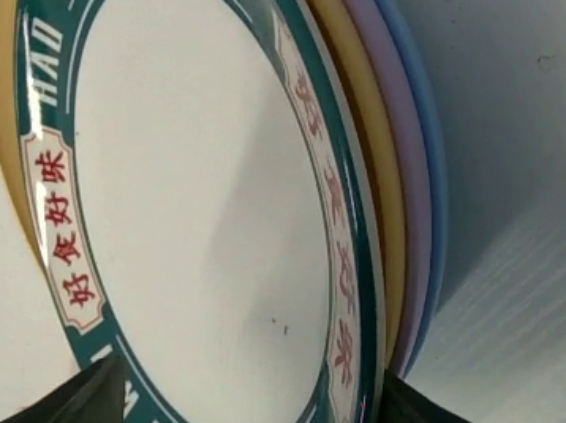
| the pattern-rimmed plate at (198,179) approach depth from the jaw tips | 0.08 m |
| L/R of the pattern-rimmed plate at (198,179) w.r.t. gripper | left |
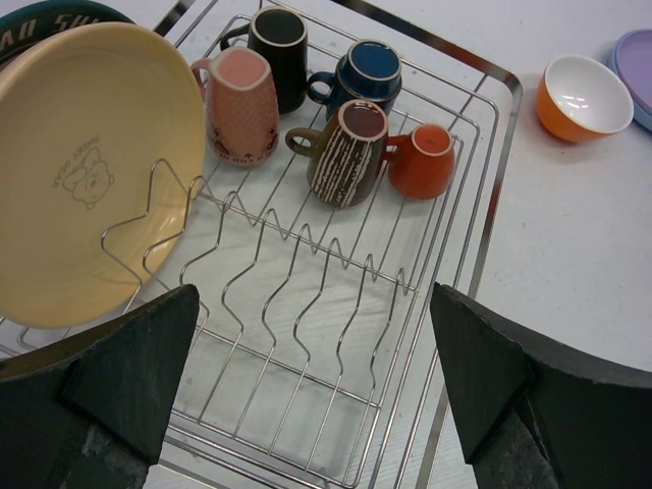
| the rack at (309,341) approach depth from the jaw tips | 0.09 m |
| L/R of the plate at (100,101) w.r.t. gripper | left |
